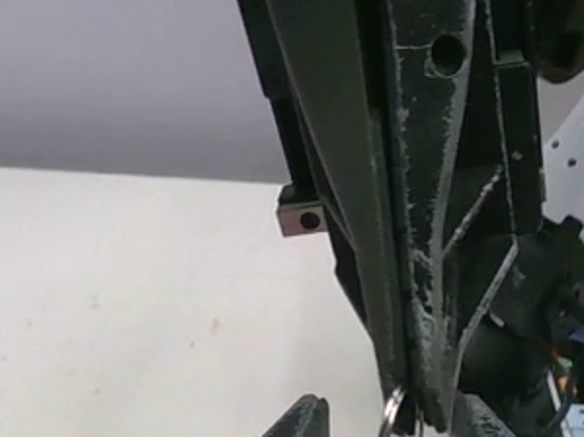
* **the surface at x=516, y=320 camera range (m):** 0.457
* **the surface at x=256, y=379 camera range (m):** 0.540
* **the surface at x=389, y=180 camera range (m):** 0.169
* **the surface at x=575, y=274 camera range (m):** 0.453
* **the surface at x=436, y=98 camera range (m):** 0.169
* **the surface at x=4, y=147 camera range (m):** 0.796
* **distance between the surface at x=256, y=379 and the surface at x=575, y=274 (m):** 0.231
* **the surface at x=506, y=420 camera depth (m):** 0.501
